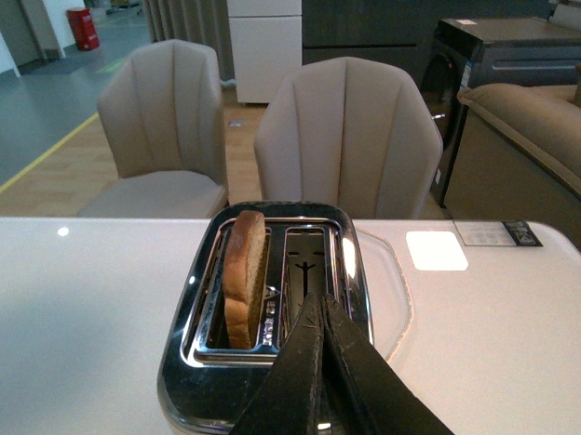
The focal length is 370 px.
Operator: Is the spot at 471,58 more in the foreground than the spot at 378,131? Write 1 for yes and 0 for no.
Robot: 0
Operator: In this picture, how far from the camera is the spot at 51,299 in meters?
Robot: 0.564 m
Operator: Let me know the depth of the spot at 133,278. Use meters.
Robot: 0.599 m
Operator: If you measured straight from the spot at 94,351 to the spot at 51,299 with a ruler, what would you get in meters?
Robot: 0.141 m
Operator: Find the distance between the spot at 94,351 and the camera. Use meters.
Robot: 0.488 m
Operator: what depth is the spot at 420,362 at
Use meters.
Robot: 0.465 m
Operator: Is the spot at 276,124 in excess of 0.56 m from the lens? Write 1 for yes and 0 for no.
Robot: 1
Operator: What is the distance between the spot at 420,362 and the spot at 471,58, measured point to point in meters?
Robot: 1.668 m
